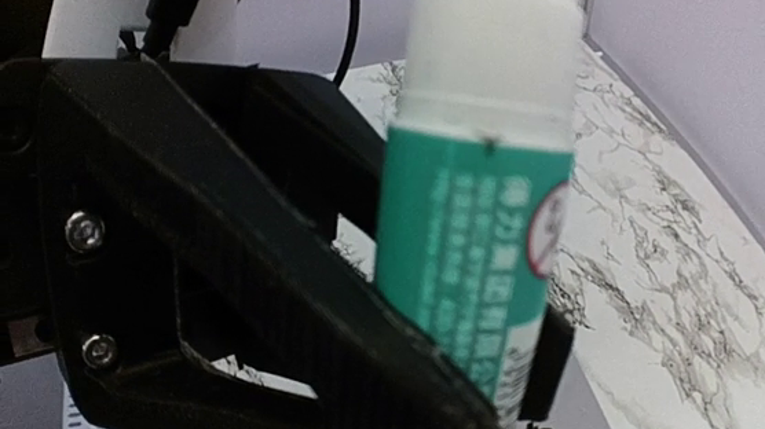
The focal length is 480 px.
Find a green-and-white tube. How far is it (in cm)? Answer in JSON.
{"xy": [478, 156], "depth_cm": 4.0}
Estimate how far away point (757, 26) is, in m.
0.460
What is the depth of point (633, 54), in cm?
72.4
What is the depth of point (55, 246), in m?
0.057
